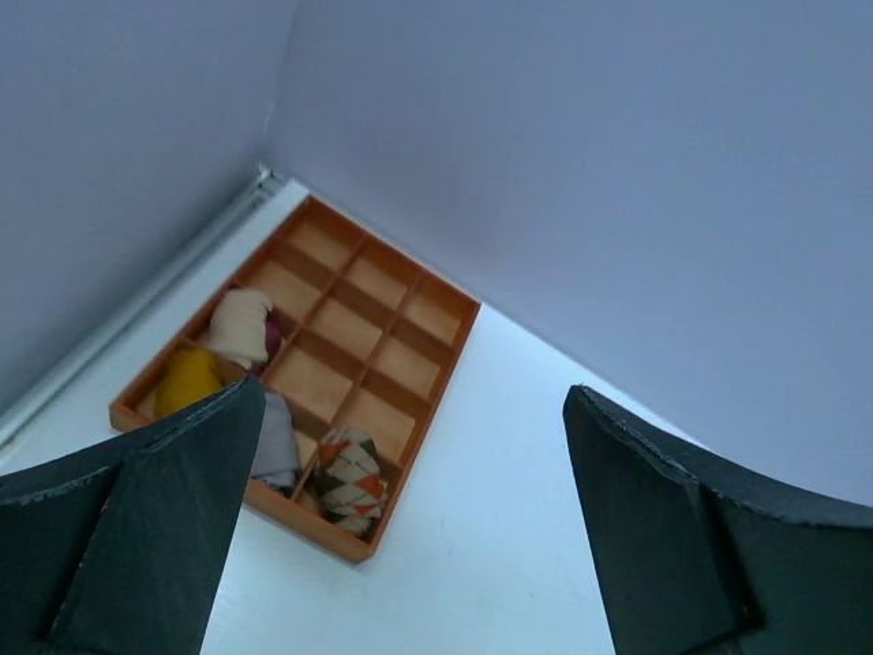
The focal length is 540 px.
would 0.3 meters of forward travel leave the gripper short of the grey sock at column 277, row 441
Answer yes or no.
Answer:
no
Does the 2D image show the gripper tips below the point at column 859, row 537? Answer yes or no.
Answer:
no
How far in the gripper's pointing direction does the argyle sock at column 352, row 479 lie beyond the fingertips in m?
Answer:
around 0.120 meters
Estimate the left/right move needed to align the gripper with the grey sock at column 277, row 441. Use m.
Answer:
0.135 meters to the left
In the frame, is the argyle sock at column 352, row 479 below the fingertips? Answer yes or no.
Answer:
yes
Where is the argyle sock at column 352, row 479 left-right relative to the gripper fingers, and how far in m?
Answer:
0.069 meters to the left
